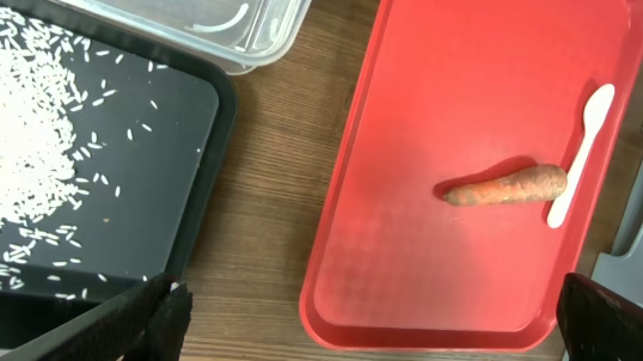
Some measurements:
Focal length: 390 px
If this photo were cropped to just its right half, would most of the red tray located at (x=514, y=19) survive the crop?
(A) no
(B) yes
(B) yes

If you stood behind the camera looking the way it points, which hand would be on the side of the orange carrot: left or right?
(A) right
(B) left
(A) right

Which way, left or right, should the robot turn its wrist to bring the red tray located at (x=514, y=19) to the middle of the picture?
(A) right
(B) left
(A) right

